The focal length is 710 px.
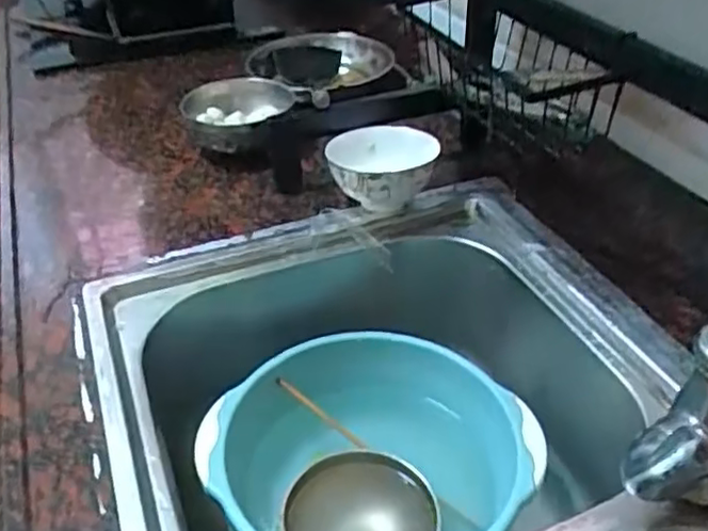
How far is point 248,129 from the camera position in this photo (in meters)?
0.848

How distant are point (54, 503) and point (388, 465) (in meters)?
0.300

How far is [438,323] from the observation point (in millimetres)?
830

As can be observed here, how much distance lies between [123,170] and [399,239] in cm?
43.9

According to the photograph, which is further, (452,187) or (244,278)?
(452,187)

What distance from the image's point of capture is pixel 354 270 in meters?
0.762

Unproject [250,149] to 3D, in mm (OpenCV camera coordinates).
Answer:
(-129, -144, 877)

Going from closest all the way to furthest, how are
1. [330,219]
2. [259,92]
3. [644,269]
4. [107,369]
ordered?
1. [107,369]
2. [644,269]
3. [330,219]
4. [259,92]

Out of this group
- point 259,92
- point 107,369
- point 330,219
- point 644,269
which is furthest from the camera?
point 259,92

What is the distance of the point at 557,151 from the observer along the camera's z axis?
25.75 inches

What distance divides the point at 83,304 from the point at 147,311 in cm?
5.9

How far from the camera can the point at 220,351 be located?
30.54 inches

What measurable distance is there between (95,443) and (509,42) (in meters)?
0.572

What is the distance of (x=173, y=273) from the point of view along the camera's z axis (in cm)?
72.0

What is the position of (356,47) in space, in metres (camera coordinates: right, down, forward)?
(0.004, -0.358, 1.160)

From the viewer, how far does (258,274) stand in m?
0.729

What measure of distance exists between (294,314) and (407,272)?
13.3cm

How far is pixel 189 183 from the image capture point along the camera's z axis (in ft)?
2.834

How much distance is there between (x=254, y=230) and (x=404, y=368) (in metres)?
0.218

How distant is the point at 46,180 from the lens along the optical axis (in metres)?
0.931

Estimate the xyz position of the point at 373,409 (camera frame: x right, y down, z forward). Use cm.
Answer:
(2.1, 15.5, 75.7)

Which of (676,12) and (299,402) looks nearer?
(299,402)

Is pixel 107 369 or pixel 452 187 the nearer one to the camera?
pixel 107 369
